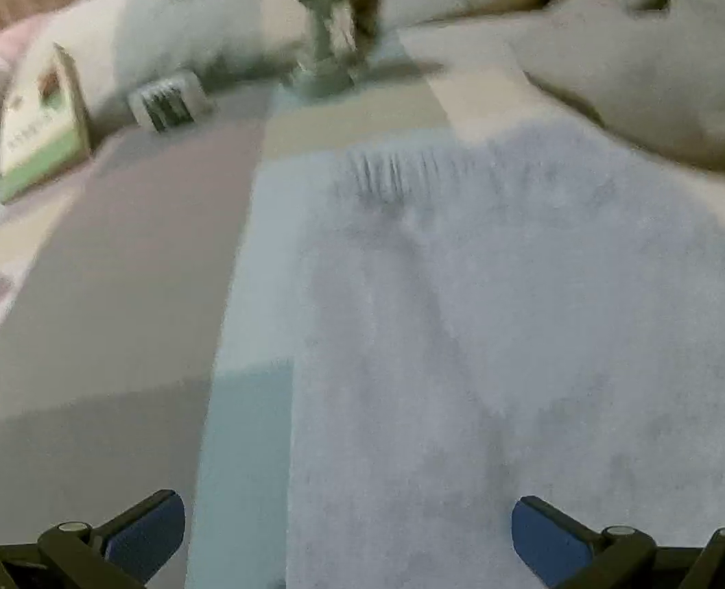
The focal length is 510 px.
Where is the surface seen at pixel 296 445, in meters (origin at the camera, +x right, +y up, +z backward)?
(-0.022, -0.050, -0.165)

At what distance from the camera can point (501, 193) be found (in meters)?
0.248

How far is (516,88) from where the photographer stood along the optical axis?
17.99 inches

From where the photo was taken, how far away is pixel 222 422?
0.225 m

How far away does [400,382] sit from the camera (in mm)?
176

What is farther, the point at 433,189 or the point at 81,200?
the point at 81,200

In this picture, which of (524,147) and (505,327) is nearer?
(505,327)

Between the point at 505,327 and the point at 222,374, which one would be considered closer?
the point at 505,327

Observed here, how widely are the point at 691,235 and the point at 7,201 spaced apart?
811mm

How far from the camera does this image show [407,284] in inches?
8.47

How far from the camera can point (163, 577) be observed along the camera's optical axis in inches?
6.72

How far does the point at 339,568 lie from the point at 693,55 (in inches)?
14.73

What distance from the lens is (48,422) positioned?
0.831 ft

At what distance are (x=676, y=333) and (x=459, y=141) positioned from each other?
264 mm

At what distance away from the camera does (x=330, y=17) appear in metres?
0.504

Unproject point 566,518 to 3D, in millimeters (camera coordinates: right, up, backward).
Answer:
(46, -48, -99)

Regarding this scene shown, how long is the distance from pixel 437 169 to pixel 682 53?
0.212 metres

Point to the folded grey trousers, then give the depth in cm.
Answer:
(538, 334), 18.1 cm
